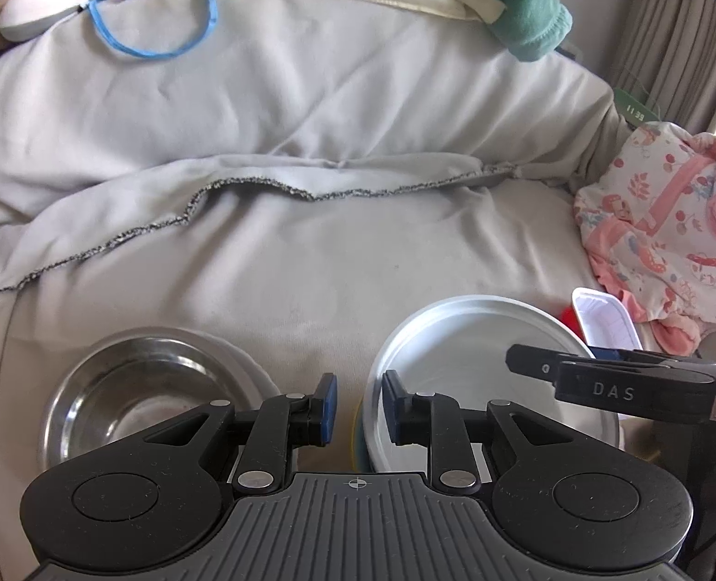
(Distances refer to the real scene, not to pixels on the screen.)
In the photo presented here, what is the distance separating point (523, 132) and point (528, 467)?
0.640 metres

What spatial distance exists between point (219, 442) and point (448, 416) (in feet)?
0.200

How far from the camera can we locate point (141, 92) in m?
0.311

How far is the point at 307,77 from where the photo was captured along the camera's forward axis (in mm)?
379

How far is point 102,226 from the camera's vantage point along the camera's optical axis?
329 millimetres

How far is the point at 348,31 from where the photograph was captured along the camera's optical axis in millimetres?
350

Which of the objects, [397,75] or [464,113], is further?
[464,113]

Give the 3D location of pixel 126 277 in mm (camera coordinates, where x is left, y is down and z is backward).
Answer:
(240, -14, -297)

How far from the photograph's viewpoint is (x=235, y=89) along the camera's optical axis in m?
0.358

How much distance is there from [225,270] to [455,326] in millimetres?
232

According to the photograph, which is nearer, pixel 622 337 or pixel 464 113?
pixel 622 337

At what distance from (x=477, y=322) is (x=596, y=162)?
66.7 cm

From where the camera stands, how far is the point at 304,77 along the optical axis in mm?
378

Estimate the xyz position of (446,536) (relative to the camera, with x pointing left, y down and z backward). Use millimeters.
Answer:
(-15, 41, -45)

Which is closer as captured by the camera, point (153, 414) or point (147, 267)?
point (153, 414)

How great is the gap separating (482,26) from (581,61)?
598 mm

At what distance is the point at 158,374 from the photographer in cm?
21.2

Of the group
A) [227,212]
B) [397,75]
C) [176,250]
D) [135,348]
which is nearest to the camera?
[135,348]

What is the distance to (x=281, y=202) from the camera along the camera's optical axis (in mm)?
396

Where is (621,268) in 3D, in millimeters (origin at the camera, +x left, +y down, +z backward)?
(-417, -37, -425)

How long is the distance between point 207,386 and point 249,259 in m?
0.155

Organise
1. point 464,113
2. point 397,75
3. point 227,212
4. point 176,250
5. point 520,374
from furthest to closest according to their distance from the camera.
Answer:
point 464,113, point 397,75, point 227,212, point 176,250, point 520,374

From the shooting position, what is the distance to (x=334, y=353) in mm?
285
